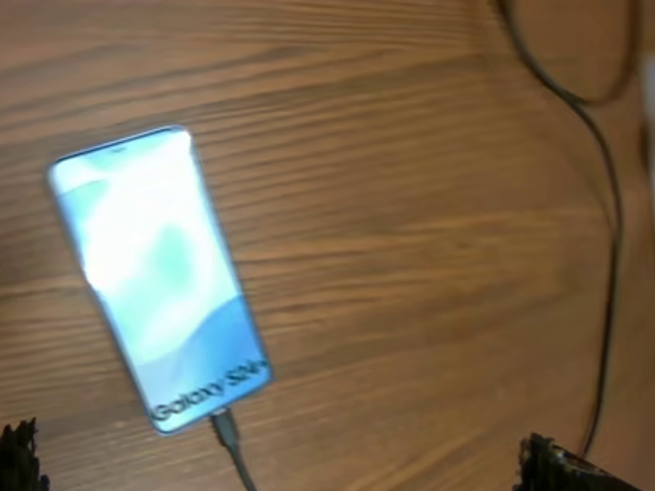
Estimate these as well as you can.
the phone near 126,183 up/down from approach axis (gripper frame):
Up by 0.002 m
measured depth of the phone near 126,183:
0.268 m
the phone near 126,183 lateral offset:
Left by 0.082 m
